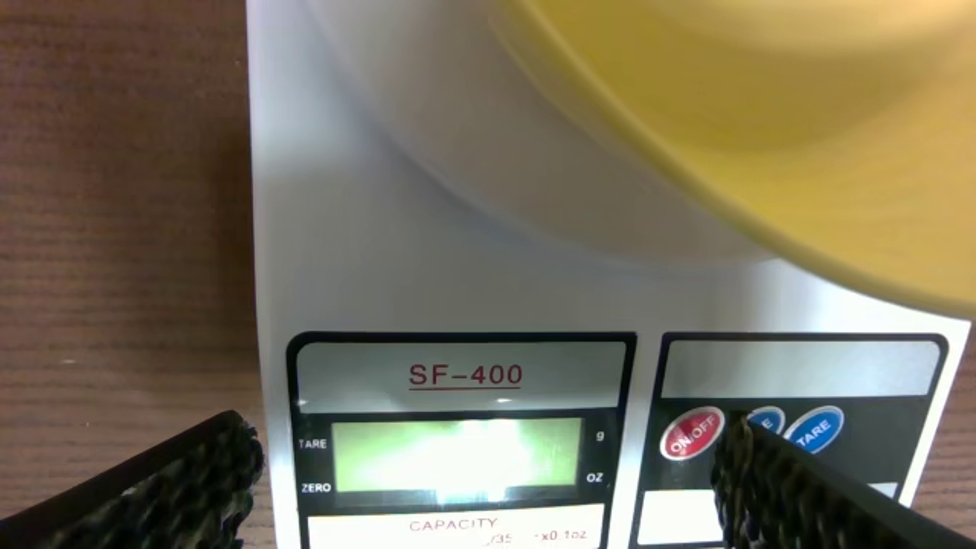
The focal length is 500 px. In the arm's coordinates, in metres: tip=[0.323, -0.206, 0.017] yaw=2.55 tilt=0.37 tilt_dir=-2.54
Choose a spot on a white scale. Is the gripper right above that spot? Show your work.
White scale: pixel (510, 375)
Where the gripper would land: (483, 435)
Error right in the picture: about 0.005 m
Error up in the picture: about 0.013 m
Picture right, in the arm's axes = (cos(yaw), sin(yaw)) = (cos(2.55), sin(2.55)) = (-0.830, 0.558)
Picture up, in the arm's axes = (-sin(yaw), cos(yaw)) = (-0.558, -0.830)
Move = error right * picture right + error up * picture up = 0.005 * (-0.830, 0.558) + 0.013 * (-0.558, -0.830) = (-0.011, -0.008) m
New position = tip + move = (0.323, -0.206) + (-0.011, -0.008) = (0.312, -0.214) m
Distance to move = sqrt((-0.011)^2 + (-0.008)^2) = 0.014 m
Lined up (within 0.02 m)? 0.014 < 0.02, so yes
